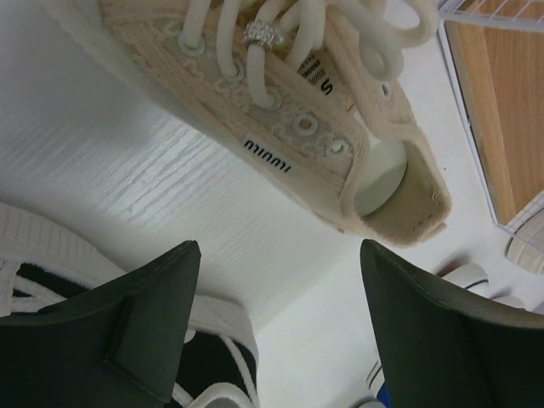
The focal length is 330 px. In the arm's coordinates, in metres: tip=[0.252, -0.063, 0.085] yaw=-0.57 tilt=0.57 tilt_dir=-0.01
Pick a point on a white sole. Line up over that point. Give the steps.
White sole: at (31, 238)
Going straight down, the gripper lands at: (221, 178)
Offset right in the picture ≈ -0.101 m
Offset up in the picture ≈ 0.000 m
Picture right, in the arm's axes = (cos(yaw), sin(yaw)) = (cos(-0.57), sin(-0.57)) = (0.842, -0.540)
Picture up, in the arm's axes = (-sin(yaw), cos(yaw)) = (0.540, 0.842)
Move = offset right × picture right + offset up × picture up = -0.101 × (0.842, -0.540) + 0.000 × (0.540, 0.842) = (-0.085, 0.055) m
Goal = tip + move = (0.252, -0.063) + (-0.085, 0.055) = (0.167, -0.008) m
Length of the move = √((-0.085)² + 0.055²) = 0.101 m
Already lined up (within 0.02 m)? 0.101 ≥ 0.02, so no
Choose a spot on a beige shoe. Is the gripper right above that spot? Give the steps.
Beige shoe: at (290, 122)
Going straight down, the gripper lands at: (221, 178)
Offset right in the picture ≈ 0.006 m
Offset up in the picture ≈ 0.056 m
Picture right, in the arm's axes = (cos(yaw), sin(yaw)) = (cos(-0.57), sin(-0.57)) = (0.842, -0.540)
Picture up, in the arm's axes = (-sin(yaw), cos(yaw)) = (0.540, 0.842)
Move = offset right × picture right + offset up × picture up = 0.006 × (0.842, -0.540) + 0.056 × (0.540, 0.842) = (0.035, 0.044) m
Goal = tip + move = (0.252, -0.063) + (0.035, 0.044) = (0.287, -0.019) m
Length of the move = √(0.035² + 0.044²) = 0.056 m
Lined up (within 0.02 m)? 0.056 ≥ 0.02, so no
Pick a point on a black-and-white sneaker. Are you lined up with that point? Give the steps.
Black-and-white sneaker: at (49, 265)
Going straight down, the gripper lands at: (221, 178)
Offset right in the picture ≈ -0.095 m
Offset up in the picture ≈ -0.009 m
Picture right, in the arm's axes = (cos(yaw), sin(yaw)) = (cos(-0.57), sin(-0.57)) = (0.842, -0.540)
Picture up, in the arm's axes = (-sin(yaw), cos(yaw)) = (0.540, 0.842)
Move = offset right × picture right + offset up × picture up = -0.095 × (0.842, -0.540) + (-0.009) × (0.540, 0.842) = (-0.085, 0.044) m
Goal = tip + move = (0.252, -0.063) + (-0.085, 0.044) = (0.167, -0.019) m
Length of the move = √((-0.085)² + 0.044²) = 0.096 m
Lined up (within 0.02 m)? 0.096 ≥ 0.02, so no
